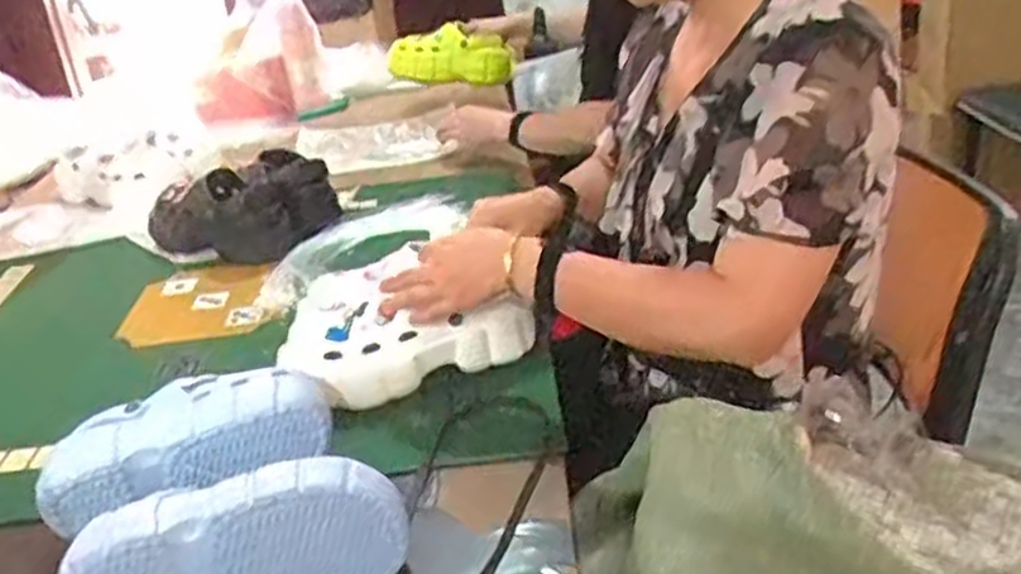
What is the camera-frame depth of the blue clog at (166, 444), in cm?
84.0
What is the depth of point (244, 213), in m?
1.410
